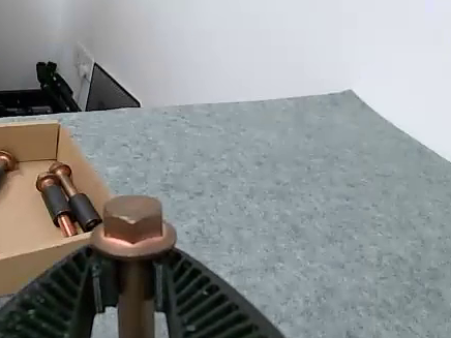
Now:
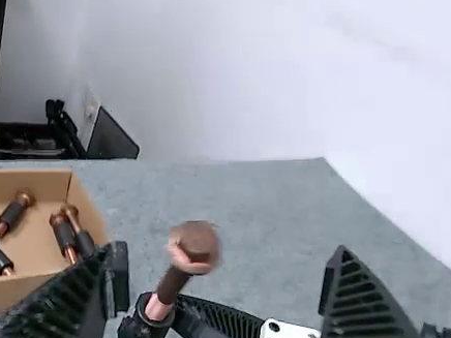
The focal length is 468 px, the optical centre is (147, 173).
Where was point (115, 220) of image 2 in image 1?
[118, 179]
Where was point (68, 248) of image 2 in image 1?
[62, 217]
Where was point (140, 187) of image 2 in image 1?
[143, 138]
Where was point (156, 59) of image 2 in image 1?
[150, 2]
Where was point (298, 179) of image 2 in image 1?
[327, 113]
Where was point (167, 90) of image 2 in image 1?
[165, 35]
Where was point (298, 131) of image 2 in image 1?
[320, 61]
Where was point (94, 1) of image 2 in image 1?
out of view
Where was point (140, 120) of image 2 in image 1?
[138, 73]
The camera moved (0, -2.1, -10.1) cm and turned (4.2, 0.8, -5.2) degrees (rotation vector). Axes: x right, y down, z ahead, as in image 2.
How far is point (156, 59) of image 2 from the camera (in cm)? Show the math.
Same point in image 1: (150, 2)
Lens distortion: small
Without the rotation = (150, 2) rotated by (-4.2, -0.8, 5.2) degrees = (157, 41)
Parallax in y = 41 - 59 = -18 px
Pixels from centre = 41 - 173 = -132 px
Depth = (focal length * move down - pixels from centre * move ahead) / parallax = (468 * (-2.1) - (-132) * (-10.1)) / (-18) = (-982.8 - 1333.2) / (-18) = -2316 / (-18) = 128.7 cm
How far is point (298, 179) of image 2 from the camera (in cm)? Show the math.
Same point in image 1: (327, 113)
Lens distortion: small
Without the rotation = (327, 113) rotated by (-4.2, -0.8, 5.2) degrees = (322, 164)
Parallax in x = 322 - 298 = 24 px
Pixels from centre = 322 - 147 = 175 px
Depth = (focal length * move right - pixels from centre * move ahead) / parallax = (468 * 0 - 175 * (-10.1)) / 24 = (0 - (-1767.5)) / 24 = 1767.5 / 24 = 73.6 cm
